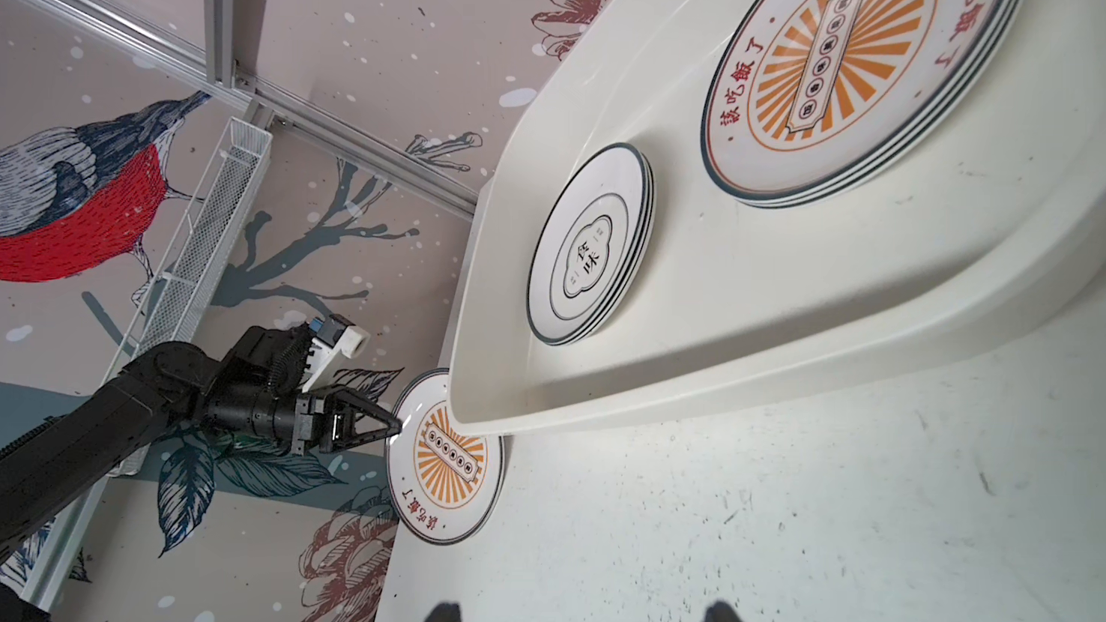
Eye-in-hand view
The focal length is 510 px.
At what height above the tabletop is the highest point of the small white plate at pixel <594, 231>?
Its top is 1.0 inches up.
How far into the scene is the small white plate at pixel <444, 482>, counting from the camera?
22.6 inches, roughly.
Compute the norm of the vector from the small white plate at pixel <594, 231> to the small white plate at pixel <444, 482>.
About 12.4 inches.
